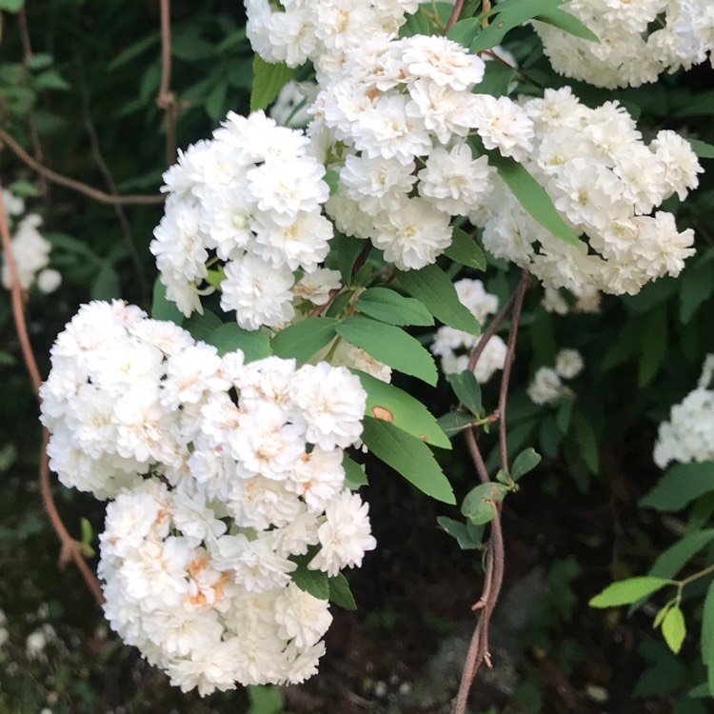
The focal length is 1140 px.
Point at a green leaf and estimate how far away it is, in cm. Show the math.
Location: (389, 347)
Endpoints: (302, 323), (437, 374)
Size in pixels = √((437 - 302)² + (374 - 323)²) = 144 px
Actual size ≈ 3.8 cm
Depth = focal length · actual size / size in pixels = 1140 · 3.8 / 144 = 30.1 cm
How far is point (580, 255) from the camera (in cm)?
34.5
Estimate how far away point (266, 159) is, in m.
0.30
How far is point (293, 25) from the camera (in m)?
0.34
